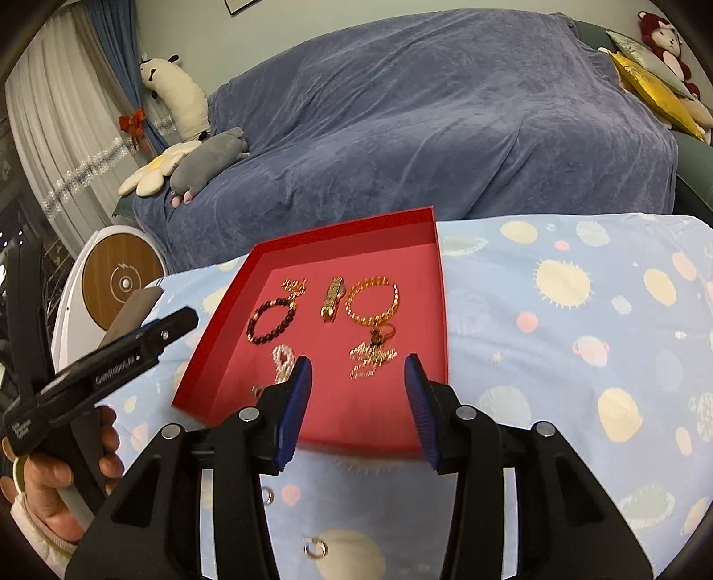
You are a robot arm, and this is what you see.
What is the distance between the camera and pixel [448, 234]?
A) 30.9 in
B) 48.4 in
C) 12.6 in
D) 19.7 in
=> C
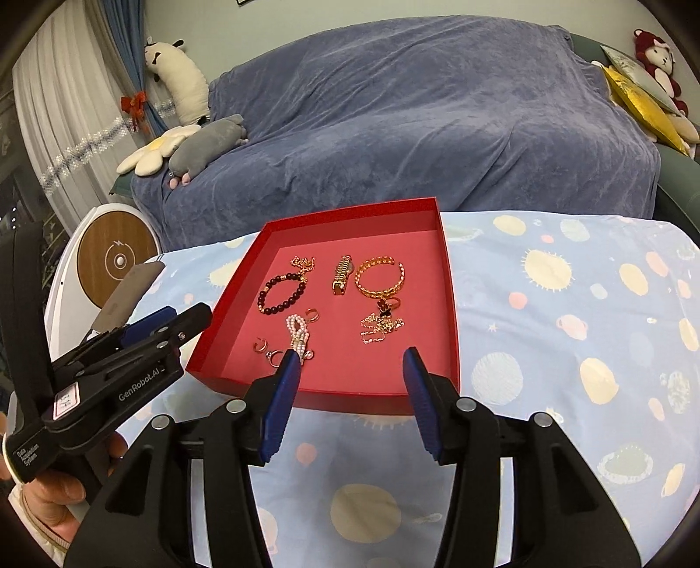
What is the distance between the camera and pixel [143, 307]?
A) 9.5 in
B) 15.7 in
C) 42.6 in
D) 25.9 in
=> B
